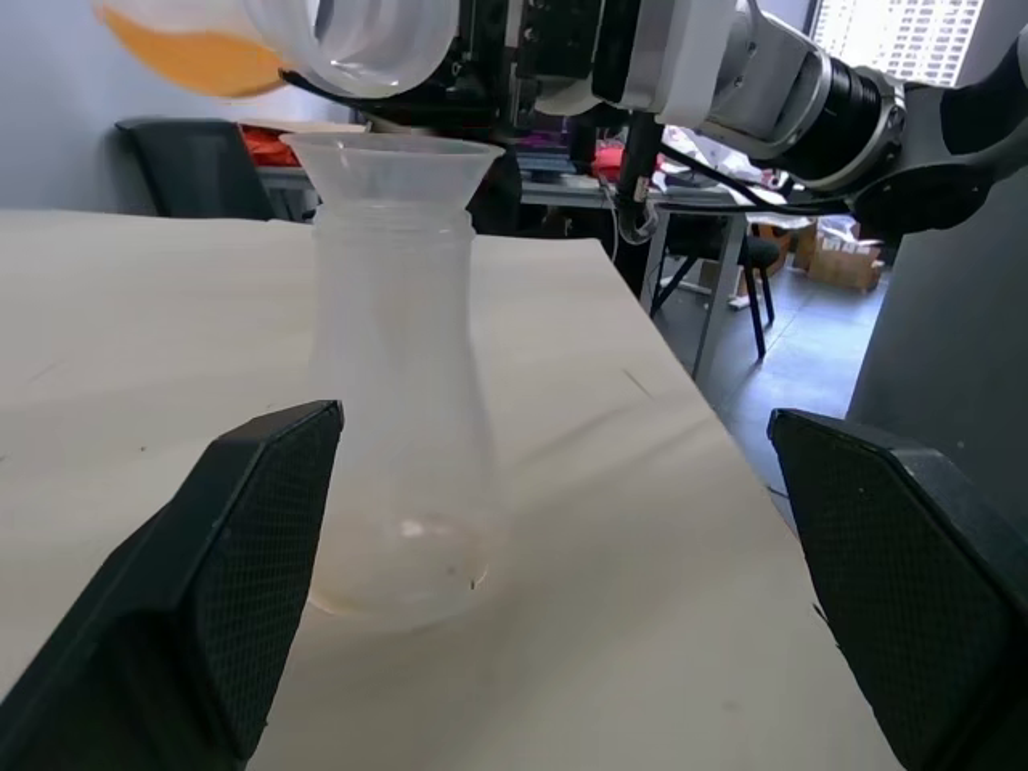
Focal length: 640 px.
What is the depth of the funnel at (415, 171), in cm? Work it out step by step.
Physical size ≈ 4.1 cm
Edge pixels: (305, 170), (485, 172)
Size in pixels = √((485 − 305)² + (172 − 170)²) = 180 px
Distance = focal length × physical size ÷ size in pixels = 640 × 4.1 ÷ 180 = 14.6 cm
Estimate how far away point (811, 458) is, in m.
0.090
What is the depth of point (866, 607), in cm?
7.4
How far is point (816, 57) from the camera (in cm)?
28.1
